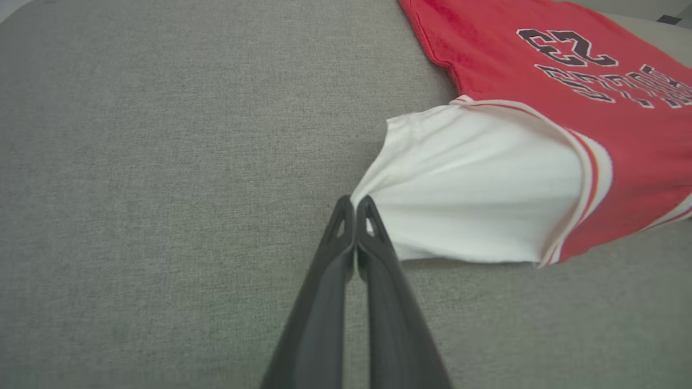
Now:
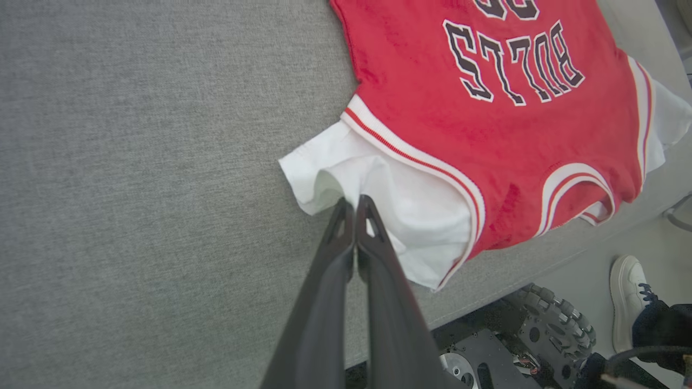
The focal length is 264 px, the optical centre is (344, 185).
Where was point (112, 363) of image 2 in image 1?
out of view
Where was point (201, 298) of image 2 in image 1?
out of view
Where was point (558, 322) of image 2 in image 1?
out of view
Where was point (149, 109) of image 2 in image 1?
hidden
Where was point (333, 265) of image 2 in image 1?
on the gripper
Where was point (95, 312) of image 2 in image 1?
out of view
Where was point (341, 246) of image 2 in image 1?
on the gripper
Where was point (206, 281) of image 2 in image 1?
out of view
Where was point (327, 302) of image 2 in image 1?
on the gripper
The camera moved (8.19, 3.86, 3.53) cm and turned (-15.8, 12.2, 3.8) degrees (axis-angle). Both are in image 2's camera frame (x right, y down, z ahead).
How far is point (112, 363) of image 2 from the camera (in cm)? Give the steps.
Same point in image 1: out of view, so can't triangulate
Depth by eye ≈ 12.4 cm
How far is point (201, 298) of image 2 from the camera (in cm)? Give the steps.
Same point in image 1: out of view, so can't triangulate
Depth by eye ≈ 13.8 cm
